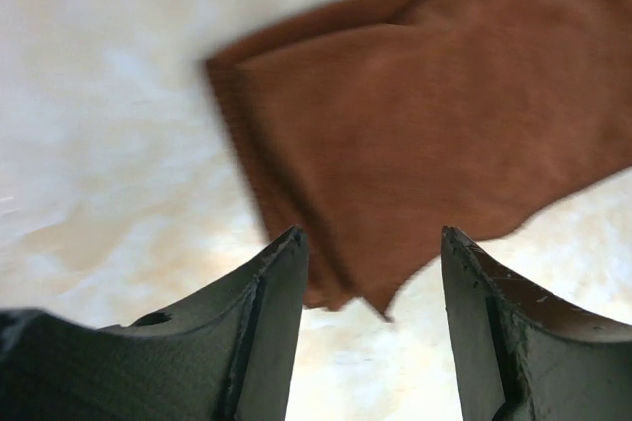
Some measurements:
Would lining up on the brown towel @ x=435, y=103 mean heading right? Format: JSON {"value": true}
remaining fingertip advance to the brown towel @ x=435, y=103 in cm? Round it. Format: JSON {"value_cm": 11}
